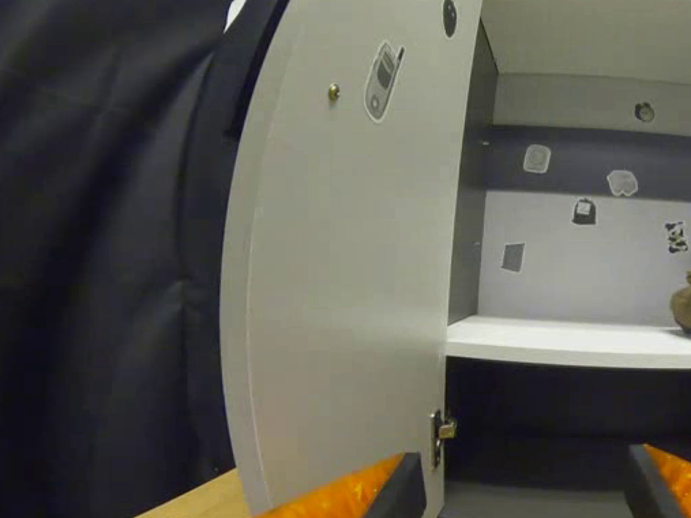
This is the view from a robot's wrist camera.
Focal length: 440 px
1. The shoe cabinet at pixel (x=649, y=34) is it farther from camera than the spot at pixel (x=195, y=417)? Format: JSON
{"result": false}
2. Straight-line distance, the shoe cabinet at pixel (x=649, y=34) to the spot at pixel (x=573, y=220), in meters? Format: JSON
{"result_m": 0.352}
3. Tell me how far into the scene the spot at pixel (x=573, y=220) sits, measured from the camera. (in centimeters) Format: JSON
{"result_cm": 60.5}
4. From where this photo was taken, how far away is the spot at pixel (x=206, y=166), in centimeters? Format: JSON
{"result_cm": 97.5}
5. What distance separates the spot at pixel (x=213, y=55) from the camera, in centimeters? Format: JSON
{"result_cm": 96.9}
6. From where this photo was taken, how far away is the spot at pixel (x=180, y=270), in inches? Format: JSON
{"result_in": 38.1}
